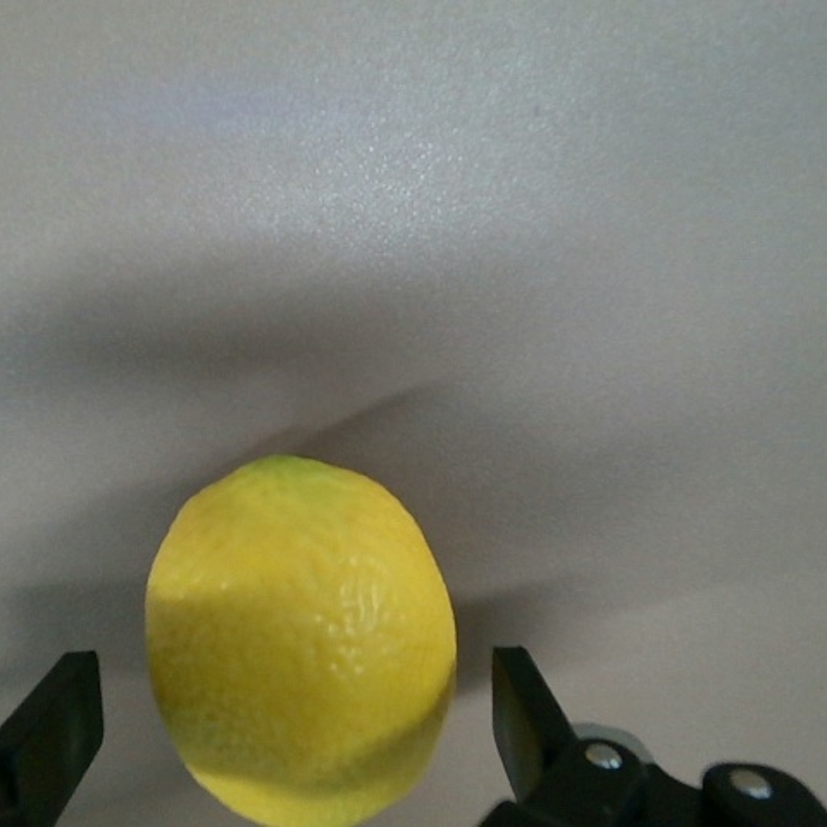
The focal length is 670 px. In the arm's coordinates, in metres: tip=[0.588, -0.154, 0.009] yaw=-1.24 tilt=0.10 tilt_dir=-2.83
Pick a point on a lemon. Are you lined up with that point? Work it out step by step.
Lemon: at (300, 629)
Spot straight below the gripper: (298, 658)
Gap right in the picture ≈ 0.003 m
Gap up in the picture ≈ 0.027 m
Picture right, in the arm's axes = (cos(yaw), sin(yaw)) = (cos(-1.24), sin(-1.24)) = (0.325, -0.946)
Picture up, in the arm's axes = (-sin(yaw), cos(yaw)) = (0.946, 0.325)
Move = gap right × picture right + gap up × picture up = 0.003 × (0.325, -0.946) + 0.027 × (0.946, 0.325) = (0.027, 0.006) m
New position = tip + move = (0.588, -0.154) + (0.027, 0.006) = (0.615, -0.148) m
Length of the move = √(0.027² + 0.006²) = 0.028 m
Lined up (within 0.02 m)? 0.028 ≥ 0.02, so no
